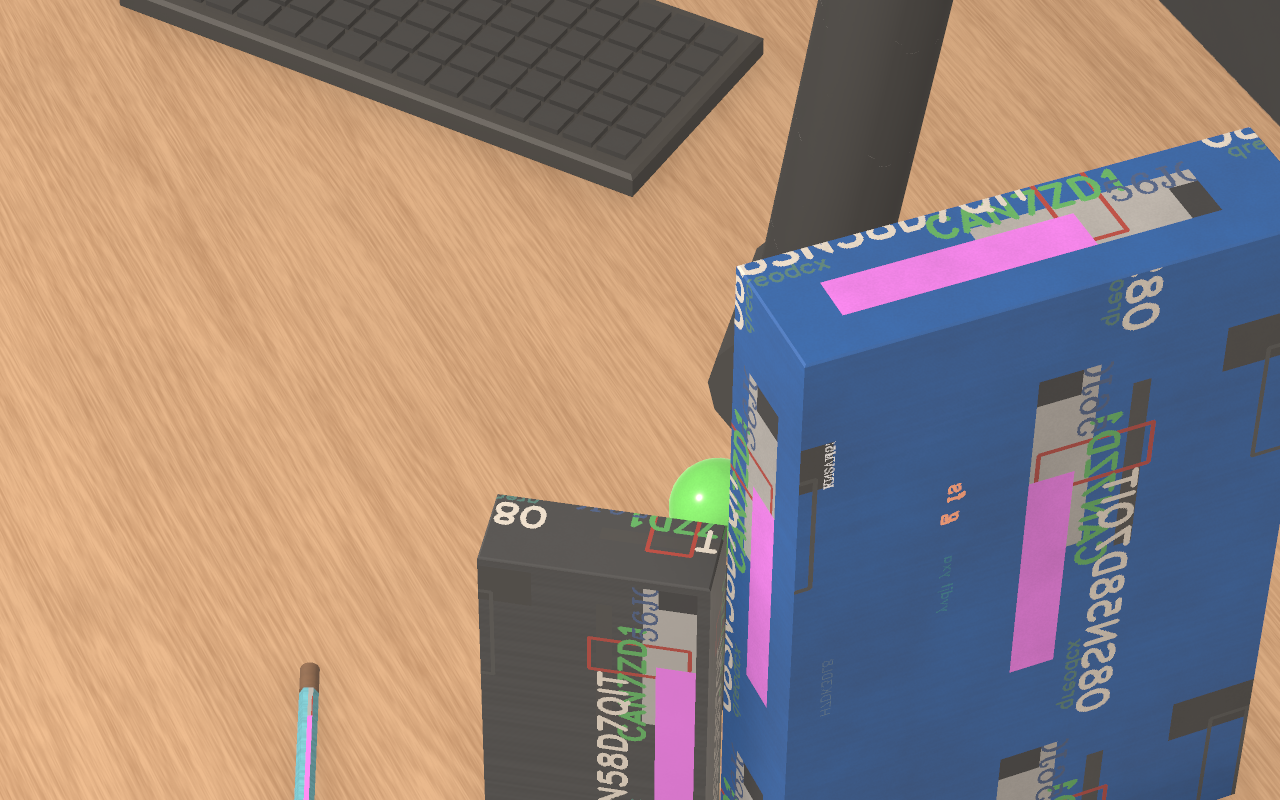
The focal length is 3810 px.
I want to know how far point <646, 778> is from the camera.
Around 146 cm.

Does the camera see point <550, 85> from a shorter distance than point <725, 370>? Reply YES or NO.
NO.

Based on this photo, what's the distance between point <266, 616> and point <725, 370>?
Just about 28 cm.

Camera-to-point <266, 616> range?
It's about 162 cm away.

